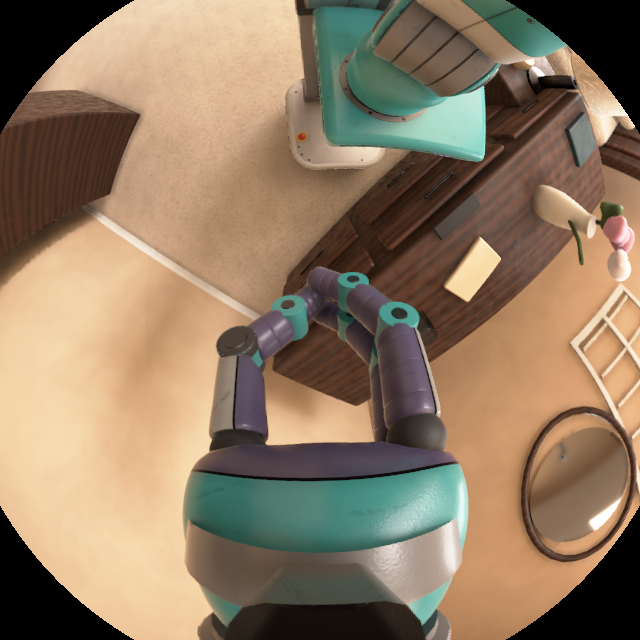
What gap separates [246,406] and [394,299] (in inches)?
25.73

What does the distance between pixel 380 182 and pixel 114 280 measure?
1.607 meters

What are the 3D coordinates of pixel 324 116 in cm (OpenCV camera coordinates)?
(0.7, -30.6, 23.7)

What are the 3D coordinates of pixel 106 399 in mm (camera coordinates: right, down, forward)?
(-902, 336, 589)

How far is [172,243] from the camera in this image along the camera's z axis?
1.237m

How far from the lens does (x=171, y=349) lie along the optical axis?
98.6 cm

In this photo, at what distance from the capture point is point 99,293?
78.2 centimetres

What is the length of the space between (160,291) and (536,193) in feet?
6.025

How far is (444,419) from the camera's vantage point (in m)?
1.270

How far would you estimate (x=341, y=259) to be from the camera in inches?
34.47

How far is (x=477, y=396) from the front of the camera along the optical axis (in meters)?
1.159

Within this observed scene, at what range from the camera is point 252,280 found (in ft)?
4.835

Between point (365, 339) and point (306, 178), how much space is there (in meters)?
1.251

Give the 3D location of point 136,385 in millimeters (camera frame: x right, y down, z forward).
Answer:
(-830, 296, 739)

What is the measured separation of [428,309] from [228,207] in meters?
1.195

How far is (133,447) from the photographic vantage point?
570 millimetres

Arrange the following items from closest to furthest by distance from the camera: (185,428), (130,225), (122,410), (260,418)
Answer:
(260,418) < (122,410) < (185,428) < (130,225)

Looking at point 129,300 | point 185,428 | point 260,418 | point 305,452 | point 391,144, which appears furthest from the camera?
point 129,300

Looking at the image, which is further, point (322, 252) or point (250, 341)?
point (322, 252)

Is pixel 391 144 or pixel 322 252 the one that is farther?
pixel 322 252

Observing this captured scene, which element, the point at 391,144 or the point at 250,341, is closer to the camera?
the point at 250,341

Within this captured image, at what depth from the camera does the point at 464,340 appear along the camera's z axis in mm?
1447

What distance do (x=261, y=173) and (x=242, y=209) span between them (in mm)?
245
